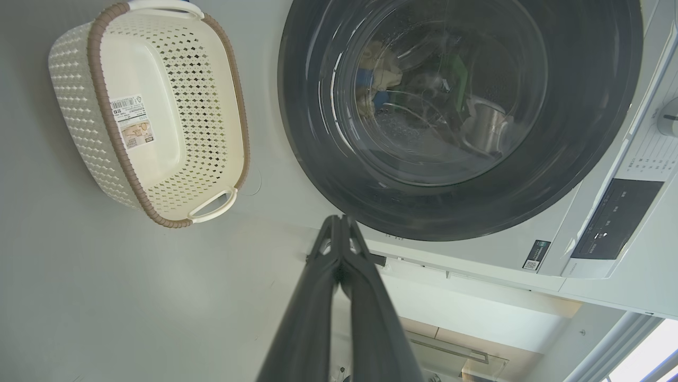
Question: distance from camera to point column 488, row 43 in millimeters? Number only.
Answer: 354

Question: How much distance separates the camera from point column 376, row 192 in millimeters? Number only.
Answer: 464

Question: Roughly how far is point column 376, row 192 from point column 488, row 43 in the actual scene in millimeters? Number only.
Answer: 277

